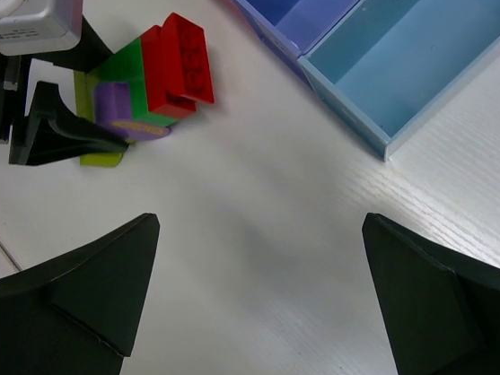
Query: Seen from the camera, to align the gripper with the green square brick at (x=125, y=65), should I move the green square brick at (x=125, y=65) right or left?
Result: Right
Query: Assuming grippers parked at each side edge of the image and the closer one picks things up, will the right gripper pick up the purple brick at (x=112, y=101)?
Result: No
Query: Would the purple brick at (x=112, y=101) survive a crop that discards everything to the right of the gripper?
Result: Yes
